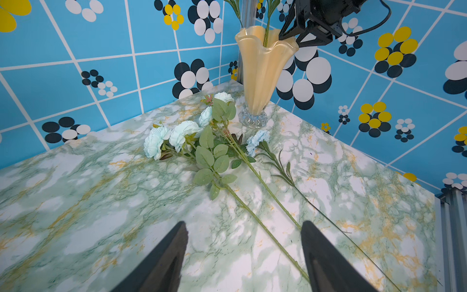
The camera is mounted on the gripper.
If the gripper's shell got scuffed by the bloom located at [159, 134], which side, left or right in the camera's view, would the scuff least likely be on? right
Is 'go right' good advice for getting the gripper to the bloom located at [159, 134], judging by the camera view? no
